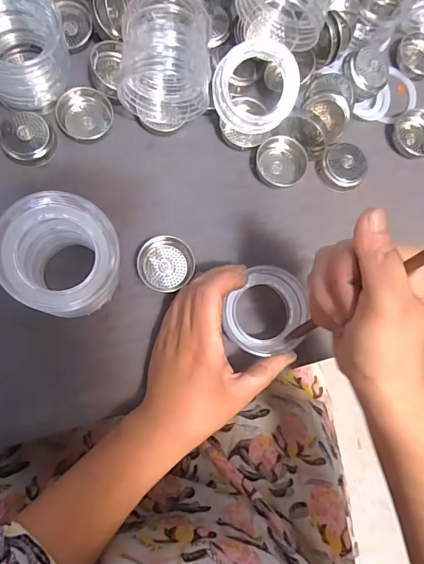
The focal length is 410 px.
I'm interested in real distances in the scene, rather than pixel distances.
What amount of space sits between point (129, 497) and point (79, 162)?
0.262m

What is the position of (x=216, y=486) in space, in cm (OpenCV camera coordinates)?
(0.5, 21.3, 42.7)

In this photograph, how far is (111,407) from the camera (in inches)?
12.27

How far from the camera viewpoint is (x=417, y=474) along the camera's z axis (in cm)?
23.1

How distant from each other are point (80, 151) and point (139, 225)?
0.082 meters

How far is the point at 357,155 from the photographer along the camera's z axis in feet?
1.206

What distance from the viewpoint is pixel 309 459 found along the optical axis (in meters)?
0.429

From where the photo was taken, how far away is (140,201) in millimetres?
346

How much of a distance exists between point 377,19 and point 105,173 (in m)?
0.276

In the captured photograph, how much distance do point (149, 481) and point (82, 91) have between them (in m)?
0.305

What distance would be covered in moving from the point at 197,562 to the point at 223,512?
0.100 m

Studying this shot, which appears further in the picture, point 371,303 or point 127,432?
point 127,432

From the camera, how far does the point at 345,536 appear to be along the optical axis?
397mm

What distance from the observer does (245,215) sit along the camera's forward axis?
13.97 inches

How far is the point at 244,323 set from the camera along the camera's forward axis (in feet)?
1.120

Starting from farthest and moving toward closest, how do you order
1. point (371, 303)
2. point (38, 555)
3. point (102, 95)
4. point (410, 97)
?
point (410, 97)
point (102, 95)
point (38, 555)
point (371, 303)

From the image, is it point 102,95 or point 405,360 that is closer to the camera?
point 405,360

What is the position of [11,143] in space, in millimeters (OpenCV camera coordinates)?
(-161, -111, 329)

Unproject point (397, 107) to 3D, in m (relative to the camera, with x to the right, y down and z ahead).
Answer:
(0.181, -0.170, 0.404)

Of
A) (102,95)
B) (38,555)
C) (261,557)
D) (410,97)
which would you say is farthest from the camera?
(410,97)

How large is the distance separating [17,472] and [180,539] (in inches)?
8.22

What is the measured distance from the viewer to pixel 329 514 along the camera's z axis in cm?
40.6
